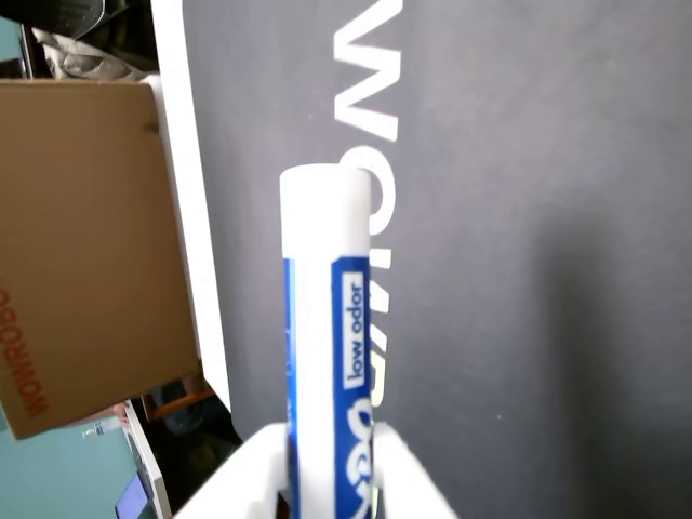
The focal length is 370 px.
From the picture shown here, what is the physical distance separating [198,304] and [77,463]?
78.79 inches

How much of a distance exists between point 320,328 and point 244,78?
0.189 metres

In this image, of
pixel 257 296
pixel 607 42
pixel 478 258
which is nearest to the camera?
pixel 607 42

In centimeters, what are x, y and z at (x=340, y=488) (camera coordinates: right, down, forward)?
(-0.1, 5.1, 8.7)

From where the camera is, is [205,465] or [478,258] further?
[205,465]

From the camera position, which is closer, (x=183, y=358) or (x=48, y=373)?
(x=48, y=373)

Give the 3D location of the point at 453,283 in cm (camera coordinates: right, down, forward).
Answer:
(4.0, 0.7, 13.6)

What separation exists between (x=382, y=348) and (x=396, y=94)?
109 mm

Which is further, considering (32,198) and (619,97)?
(32,198)

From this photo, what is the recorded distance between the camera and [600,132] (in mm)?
92

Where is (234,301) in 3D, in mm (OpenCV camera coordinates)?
(-92, 30, 313)

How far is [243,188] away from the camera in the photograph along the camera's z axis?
252 millimetres

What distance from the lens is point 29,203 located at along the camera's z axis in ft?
1.179

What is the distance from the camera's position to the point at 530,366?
0.396ft

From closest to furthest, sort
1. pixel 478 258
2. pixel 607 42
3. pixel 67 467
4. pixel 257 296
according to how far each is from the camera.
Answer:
pixel 607 42
pixel 478 258
pixel 257 296
pixel 67 467

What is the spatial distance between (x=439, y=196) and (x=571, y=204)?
42 millimetres

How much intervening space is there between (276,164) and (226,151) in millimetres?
67

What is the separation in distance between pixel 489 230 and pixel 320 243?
6.3 centimetres

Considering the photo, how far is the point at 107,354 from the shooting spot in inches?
17.93

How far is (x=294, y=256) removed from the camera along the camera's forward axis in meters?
0.088

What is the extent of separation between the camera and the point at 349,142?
162 mm

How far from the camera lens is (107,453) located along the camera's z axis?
6.027 feet

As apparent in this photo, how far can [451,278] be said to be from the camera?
0.137 meters
